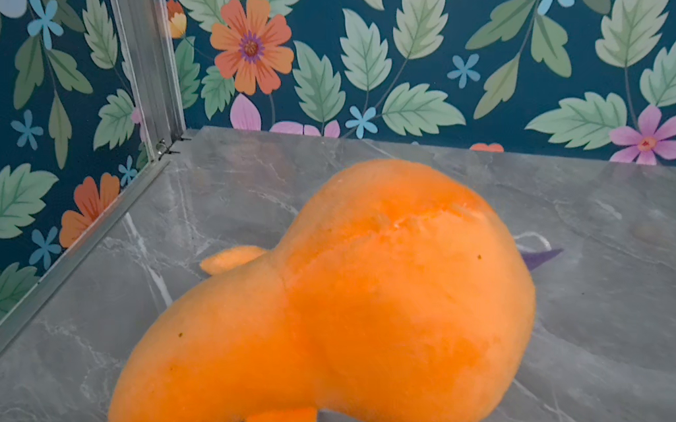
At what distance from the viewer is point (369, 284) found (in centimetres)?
16.9

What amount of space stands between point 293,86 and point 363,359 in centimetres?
36.0

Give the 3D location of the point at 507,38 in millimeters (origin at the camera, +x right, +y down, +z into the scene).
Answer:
(147, -141, 427)

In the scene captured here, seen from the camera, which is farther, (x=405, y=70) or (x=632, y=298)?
(x=405, y=70)

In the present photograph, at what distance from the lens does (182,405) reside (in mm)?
167

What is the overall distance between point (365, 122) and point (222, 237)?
0.218 metres

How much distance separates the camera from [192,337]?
0.576 feet

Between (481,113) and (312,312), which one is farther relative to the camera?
(481,113)

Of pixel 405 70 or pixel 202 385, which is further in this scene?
pixel 405 70

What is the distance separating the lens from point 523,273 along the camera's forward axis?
0.189 m

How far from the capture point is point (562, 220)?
1.189ft

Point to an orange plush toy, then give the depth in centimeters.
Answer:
(329,324), 17.1 centimeters

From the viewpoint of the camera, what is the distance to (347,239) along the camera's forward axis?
0.178 metres

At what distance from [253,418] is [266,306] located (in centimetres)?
4.6

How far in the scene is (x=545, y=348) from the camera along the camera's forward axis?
10.20 inches

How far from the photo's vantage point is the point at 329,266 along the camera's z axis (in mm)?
176

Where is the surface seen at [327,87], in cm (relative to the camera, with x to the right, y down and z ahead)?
(-1.5, -11.8, 47.2)

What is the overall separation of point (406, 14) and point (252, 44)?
15.3 cm
